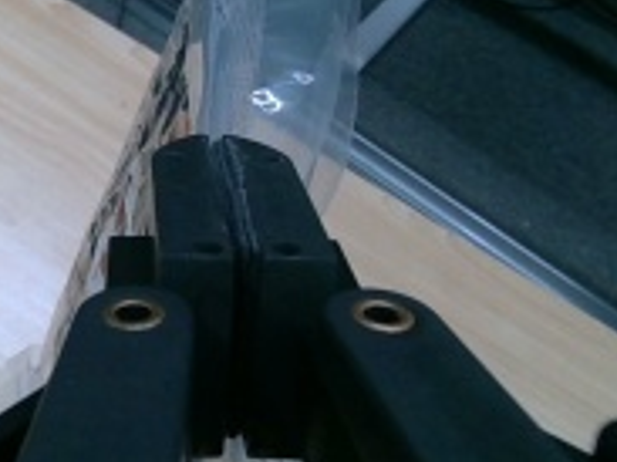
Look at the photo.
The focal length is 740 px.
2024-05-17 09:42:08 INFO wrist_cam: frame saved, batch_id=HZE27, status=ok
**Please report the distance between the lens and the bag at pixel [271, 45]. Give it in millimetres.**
158 mm

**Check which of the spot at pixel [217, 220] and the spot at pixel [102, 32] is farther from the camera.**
the spot at pixel [102, 32]

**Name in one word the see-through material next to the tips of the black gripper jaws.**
Plastic

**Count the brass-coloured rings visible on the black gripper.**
Two rings

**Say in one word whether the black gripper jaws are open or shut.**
Shut

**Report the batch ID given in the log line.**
HZE27

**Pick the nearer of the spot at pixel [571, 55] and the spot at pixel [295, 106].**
the spot at pixel [295, 106]

